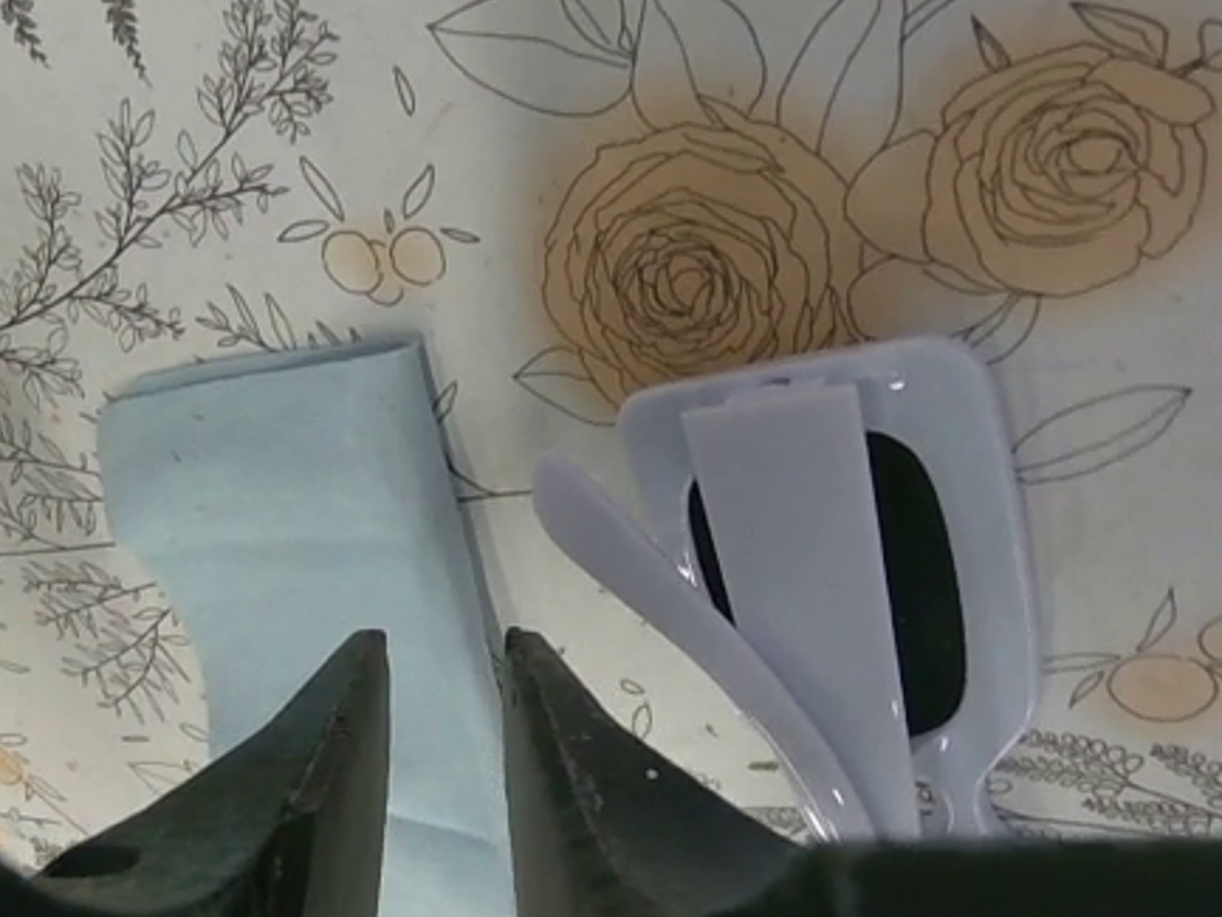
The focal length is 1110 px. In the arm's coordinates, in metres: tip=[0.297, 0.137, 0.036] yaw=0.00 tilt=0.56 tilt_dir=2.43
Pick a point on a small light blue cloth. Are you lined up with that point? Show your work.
Small light blue cloth: pixel (280, 486)
Going straight down, the gripper lands at: (517, 565)
Gap right in the picture ≈ -0.039 m
Gap up in the picture ≈ 0.007 m
Picture right, in the arm's axes = (cos(yaw), sin(yaw)) = (cos(0.00), sin(0.00)) = (1.000, 0.000)
Picture up, in the arm's axes = (-sin(yaw), cos(yaw)) = (0.000, 1.000)
Move = gap right · picture right + gap up · picture up = -0.039 · (1.000, 0.000) + 0.007 · (0.000, 1.000) = (-0.039, 0.007) m
New position = tip + move = (0.297, 0.137) + (-0.039, 0.007) = (0.258, 0.144) m
Length of the move = √((-0.039)² + 0.007²) = 0.040 m
Lined up (within 0.02 m)? 0.040 ≥ 0.02, so no
